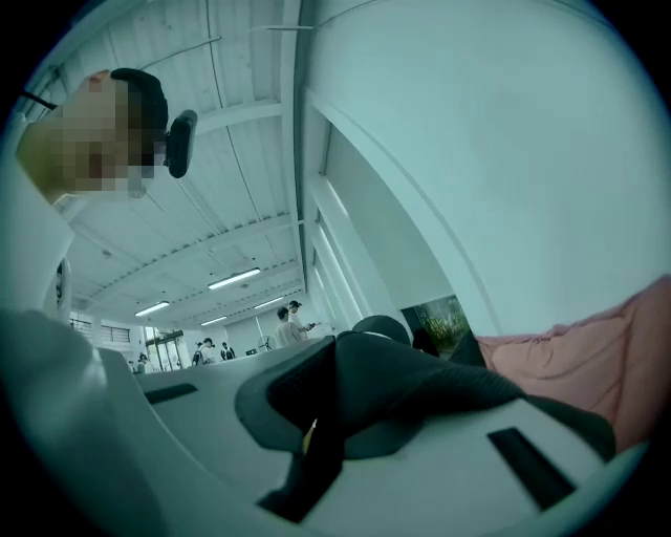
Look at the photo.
Question: Quick one: depth of point (310, 316)?
Answer: 4.94 meters

Question: what depth is point (194, 270) at
Answer: 2.82 meters

Question: How do point (402, 242) and point (381, 276) compare, which is closer to the camera?
Answer: point (402, 242)

Question: What's the depth to point (377, 203)?
Answer: 1.11 meters

Question: Calculate the distance from point (381, 276) to point (462, 230).
Answer: 0.99 meters

